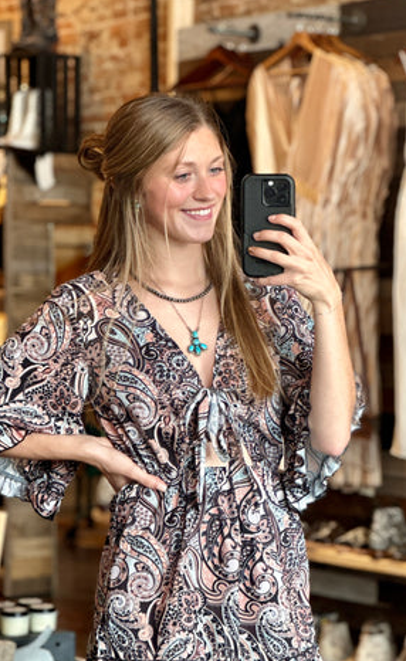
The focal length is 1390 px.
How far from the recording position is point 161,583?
2.12 m

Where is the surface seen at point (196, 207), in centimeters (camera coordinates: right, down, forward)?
(-1, -19, 220)

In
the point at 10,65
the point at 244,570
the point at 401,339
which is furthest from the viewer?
the point at 10,65

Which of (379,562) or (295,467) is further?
(379,562)

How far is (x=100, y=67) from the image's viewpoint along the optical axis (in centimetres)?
766

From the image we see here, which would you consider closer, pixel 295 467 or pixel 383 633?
pixel 295 467

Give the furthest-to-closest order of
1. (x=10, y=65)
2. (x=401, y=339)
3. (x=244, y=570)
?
(x=10, y=65), (x=401, y=339), (x=244, y=570)

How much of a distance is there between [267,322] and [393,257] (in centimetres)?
314

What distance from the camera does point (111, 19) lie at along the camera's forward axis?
7.60m

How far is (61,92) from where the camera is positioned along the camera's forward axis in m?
7.41

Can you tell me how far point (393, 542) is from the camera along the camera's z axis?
17.3 feet

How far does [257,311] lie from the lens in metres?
2.33

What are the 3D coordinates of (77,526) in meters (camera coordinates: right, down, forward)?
(-0.73, 1.14, 8.07)

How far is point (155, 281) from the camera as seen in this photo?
89.4 inches

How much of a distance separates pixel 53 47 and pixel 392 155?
2576 mm

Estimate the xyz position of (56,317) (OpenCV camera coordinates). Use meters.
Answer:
(-0.24, -0.02, 2.24)

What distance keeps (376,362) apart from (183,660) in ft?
11.2

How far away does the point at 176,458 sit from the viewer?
2.17 m

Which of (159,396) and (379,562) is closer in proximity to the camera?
(159,396)

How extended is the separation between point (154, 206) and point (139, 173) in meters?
0.06

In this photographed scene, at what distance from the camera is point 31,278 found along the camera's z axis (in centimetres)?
705

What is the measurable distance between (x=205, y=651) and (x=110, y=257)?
661 millimetres

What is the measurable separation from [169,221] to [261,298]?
24 cm
